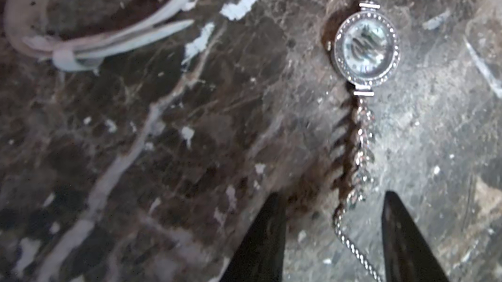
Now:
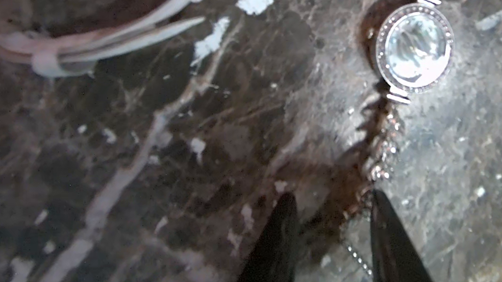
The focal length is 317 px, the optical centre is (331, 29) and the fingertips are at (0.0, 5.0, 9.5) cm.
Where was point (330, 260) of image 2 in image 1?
[306, 235]
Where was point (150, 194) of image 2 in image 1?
[145, 177]
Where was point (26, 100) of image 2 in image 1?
[39, 96]
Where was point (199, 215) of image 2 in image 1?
[189, 195]
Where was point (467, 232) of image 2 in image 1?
[427, 207]
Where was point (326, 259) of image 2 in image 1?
[302, 234]
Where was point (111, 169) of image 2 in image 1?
[112, 155]
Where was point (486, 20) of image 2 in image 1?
[431, 21]
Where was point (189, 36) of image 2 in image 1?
[180, 39]
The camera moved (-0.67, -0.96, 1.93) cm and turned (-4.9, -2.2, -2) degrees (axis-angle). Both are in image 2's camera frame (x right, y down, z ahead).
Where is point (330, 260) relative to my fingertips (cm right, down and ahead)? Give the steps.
Same point in image 1: (306, 235)
Lens distortion: small
Corrected for the turn = (306, 235) rotated by (4.9, 2.2, 2) degrees = (313, 197)
Shift in y = 197 - 260 = -63 px
Pixels from centre = 197 - 29 = 168 px
Depth = (focal length * move down - pixels from centre * move ahead) / shift = (317 * (-0.96) - 168 * 1.93) / (-63) = (-304.32 - 324.24) / (-63) = -628.56 / (-63) = 10.0 cm
Right of the camera ~ 0.0 cm
Down from the camera ~ 6.8 cm
From the fingertips = (right, down, depth) - fingertips = (0.0, 6.8, 10.0) - (0.0, 5.0, 9.5) = (0.0, 1.8, 0.5) cm
If I closed now, would that point be between the fingertips? maybe
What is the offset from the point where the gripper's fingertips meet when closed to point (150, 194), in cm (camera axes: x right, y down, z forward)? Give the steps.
Same point in image 1: (145, 177)
Lens distortion: small
Corrected for the turn = (145, 177) rotated by (4.9, 2.2, 2) degrees = (163, 137)
Shift in y = 137 - 194 = -57 px
Pixels from centre = 137 - 29 = 108 px
Depth = (focal length * move down - pixels from centre * move ahead) / shift = (317 * (-0.96) - 108 * 1.93) / (-57) = (-304.32 - 208.44) / (-57) = -512.76 / (-57) = 9.0 cm
Right of the camera ~ -5.1 cm
Down from the camera ~ 4.4 cm
From the fingertips = (right, down, depth) - fingertips = (-5.1, 4.4, 9.0) - (0.0, 5.0, 9.5) = (-5.1, -0.6, -0.5) cm
If I closed now, would that point be between the fingertips? no
